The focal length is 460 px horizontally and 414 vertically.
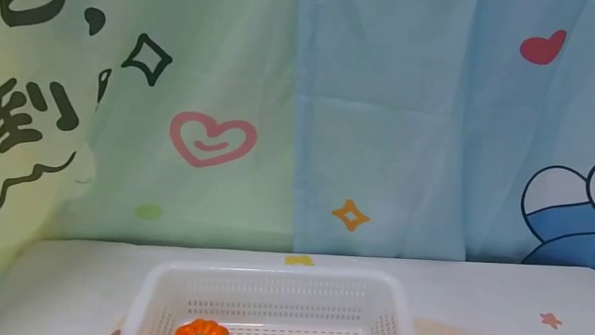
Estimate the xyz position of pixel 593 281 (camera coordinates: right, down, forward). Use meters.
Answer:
(0.526, 0.226, 0.793)

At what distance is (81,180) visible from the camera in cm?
75.5

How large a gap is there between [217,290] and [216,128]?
259 mm

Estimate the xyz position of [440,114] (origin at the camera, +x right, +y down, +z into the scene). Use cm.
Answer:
(18.5, -7.7, 58.9)

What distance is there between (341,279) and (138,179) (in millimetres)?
365

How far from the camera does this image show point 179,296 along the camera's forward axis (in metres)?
0.659

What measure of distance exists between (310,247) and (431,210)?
9.05 inches

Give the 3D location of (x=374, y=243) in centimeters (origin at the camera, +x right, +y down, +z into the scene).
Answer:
(13.5, 14.8, 79.6)

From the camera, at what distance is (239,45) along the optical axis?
598 mm

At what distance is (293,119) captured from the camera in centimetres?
65.3

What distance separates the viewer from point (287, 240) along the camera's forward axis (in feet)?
2.667

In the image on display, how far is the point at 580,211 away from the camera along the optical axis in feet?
2.434

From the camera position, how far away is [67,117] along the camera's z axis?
0.598 meters

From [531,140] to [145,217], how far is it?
0.635 meters

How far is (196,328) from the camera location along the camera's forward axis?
0.611 meters

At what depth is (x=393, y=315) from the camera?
23.74 inches

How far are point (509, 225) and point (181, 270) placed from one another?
1.855 ft
